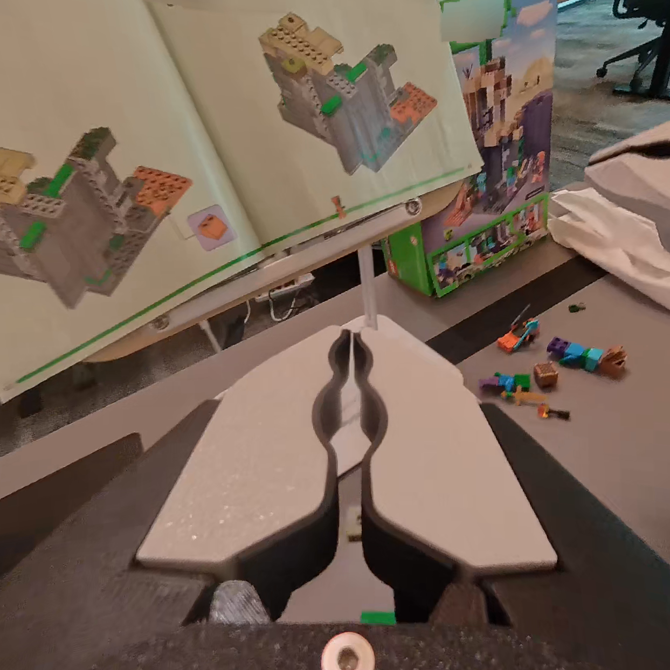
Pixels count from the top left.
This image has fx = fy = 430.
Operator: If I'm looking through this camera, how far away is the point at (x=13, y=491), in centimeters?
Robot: About 42.8 cm from the camera.
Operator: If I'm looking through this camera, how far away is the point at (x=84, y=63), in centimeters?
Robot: About 24.5 cm from the camera.
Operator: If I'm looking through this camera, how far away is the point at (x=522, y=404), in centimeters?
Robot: About 37.0 cm from the camera.
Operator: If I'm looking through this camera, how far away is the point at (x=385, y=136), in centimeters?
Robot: About 30.6 cm from the camera.
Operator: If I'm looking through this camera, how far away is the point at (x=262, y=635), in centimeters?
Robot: About 4.9 cm from the camera.
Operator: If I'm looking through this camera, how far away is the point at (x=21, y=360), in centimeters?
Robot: About 25.5 cm from the camera.
